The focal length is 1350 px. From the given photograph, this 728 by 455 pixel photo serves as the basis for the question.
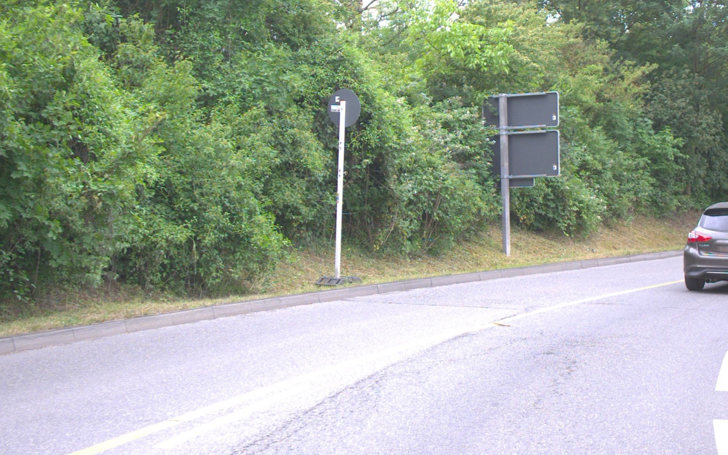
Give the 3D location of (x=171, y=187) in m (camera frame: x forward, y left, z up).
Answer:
(18.38, 2.63, 0.54)

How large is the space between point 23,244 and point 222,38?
684 centimetres

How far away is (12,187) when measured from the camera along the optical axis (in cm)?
1440

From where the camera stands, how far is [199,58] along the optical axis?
2134 centimetres

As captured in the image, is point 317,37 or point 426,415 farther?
point 317,37

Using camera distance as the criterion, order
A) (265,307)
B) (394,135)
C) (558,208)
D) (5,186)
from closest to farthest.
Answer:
1. (5,186)
2. (265,307)
3. (394,135)
4. (558,208)

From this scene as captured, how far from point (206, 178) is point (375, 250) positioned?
7366mm

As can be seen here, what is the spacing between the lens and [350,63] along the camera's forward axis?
23.4 metres

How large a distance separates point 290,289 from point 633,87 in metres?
20.0

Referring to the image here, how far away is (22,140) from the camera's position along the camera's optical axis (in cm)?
1398

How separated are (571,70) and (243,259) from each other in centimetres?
2108

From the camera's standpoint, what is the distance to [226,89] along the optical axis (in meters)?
20.9

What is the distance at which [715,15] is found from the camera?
3993cm

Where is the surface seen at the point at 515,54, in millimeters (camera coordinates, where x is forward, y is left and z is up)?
(30448, -3412, 3876)

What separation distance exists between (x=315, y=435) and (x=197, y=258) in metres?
9.89

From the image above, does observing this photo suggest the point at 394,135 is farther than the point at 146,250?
Yes

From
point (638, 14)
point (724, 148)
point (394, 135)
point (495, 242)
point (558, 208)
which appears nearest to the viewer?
point (394, 135)

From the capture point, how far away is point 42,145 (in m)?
13.7

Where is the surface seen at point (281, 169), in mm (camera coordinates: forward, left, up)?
(20158, 1234, 863)

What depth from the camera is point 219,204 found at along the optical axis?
18.2m

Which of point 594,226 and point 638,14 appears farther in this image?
point 638,14

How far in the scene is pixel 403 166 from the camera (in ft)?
78.5

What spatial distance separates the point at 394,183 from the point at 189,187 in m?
7.22
